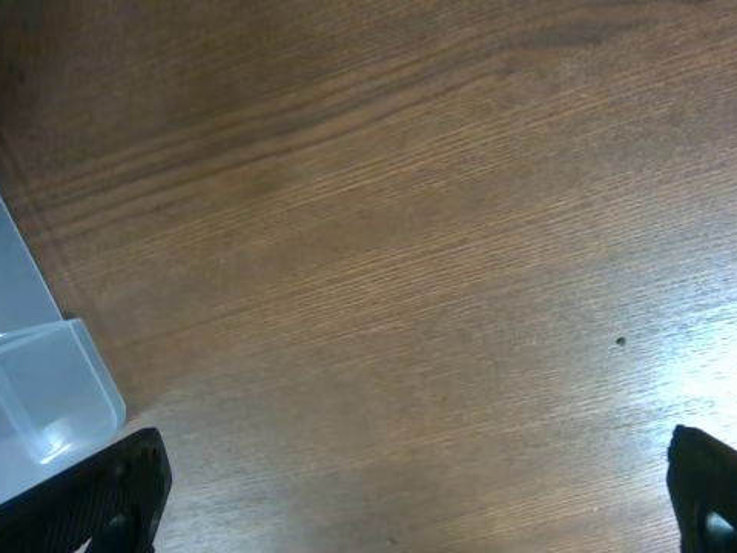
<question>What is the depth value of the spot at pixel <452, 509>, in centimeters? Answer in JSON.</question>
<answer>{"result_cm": 28.6}</answer>
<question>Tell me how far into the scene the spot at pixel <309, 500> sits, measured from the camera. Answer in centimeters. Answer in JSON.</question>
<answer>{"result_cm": 30.1}</answer>
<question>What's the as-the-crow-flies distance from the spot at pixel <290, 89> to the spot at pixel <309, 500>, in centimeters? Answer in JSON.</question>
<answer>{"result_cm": 23.4}</answer>
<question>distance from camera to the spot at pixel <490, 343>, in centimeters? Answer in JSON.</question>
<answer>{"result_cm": 26.5}</answer>
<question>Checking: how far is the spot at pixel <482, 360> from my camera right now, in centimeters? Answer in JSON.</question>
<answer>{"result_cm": 26.7}</answer>
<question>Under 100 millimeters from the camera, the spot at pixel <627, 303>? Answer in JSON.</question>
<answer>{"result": false}</answer>
